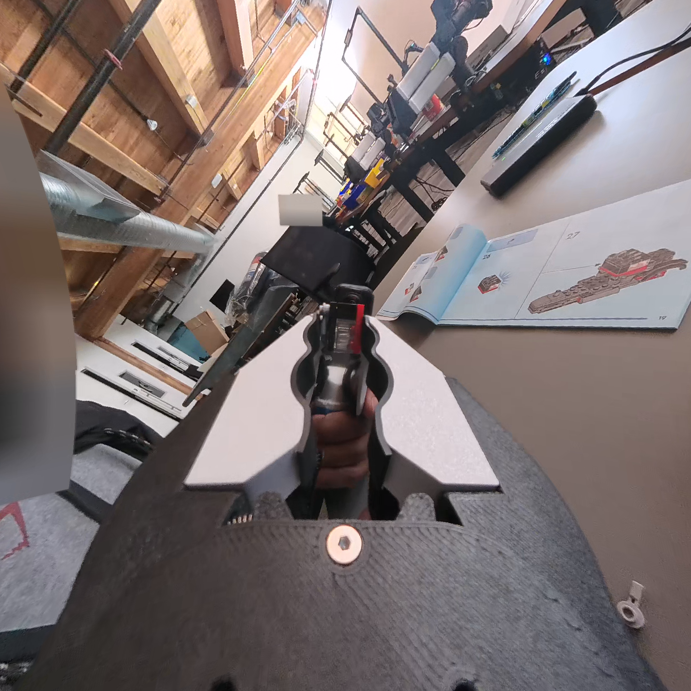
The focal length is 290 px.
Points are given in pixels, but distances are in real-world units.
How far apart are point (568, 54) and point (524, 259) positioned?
4.361 m

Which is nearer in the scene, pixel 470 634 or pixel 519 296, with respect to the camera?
pixel 470 634

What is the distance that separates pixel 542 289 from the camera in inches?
9.70

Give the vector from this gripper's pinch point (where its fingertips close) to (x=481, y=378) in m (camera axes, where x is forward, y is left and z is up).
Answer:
(0.091, -0.116, -0.043)

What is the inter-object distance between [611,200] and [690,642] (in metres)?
0.289

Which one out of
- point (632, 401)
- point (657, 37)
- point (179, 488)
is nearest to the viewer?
point (179, 488)

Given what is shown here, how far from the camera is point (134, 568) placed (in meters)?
0.050

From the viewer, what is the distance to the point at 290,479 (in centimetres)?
7.1

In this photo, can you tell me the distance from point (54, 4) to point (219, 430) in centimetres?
396.2

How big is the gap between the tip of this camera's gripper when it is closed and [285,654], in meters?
0.127

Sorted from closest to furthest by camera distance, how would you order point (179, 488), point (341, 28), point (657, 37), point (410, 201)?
point (179, 488) < point (657, 37) < point (410, 201) < point (341, 28)

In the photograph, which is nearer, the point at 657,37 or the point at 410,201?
the point at 657,37

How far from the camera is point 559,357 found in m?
0.201

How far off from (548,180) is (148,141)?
5327 millimetres

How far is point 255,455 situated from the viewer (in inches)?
2.72

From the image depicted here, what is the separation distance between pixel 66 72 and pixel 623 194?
4.189 metres

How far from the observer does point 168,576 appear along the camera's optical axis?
0.152ft

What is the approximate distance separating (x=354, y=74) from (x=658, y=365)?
5555 millimetres

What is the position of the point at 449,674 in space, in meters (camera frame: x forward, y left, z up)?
(0.038, -0.014, -0.043)

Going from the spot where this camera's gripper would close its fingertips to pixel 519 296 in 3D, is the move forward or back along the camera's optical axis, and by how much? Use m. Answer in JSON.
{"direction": "forward", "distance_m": 0.109}

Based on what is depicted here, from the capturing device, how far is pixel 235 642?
0.132 feet

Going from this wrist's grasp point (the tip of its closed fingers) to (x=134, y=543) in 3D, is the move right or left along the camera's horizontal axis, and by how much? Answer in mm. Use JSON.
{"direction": "left", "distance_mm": 37}

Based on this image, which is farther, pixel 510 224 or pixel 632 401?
pixel 510 224

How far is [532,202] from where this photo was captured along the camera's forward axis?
13.20 inches

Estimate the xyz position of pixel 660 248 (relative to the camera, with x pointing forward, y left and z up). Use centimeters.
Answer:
(18.8, -20.5, 6.3)

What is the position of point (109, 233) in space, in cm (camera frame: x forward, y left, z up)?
(301.2, 244.7, 116.8)
